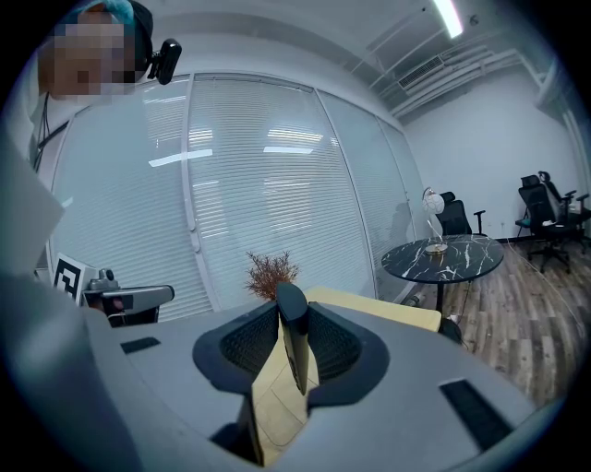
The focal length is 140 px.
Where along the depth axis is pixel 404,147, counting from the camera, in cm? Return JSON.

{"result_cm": 174.4}

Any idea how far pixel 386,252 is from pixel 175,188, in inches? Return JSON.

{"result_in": 62.2}

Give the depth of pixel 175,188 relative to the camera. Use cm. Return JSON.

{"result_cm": 54.0}

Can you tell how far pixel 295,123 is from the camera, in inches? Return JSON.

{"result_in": 34.2}

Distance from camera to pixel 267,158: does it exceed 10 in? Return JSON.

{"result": true}

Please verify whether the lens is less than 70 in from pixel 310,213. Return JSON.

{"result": true}

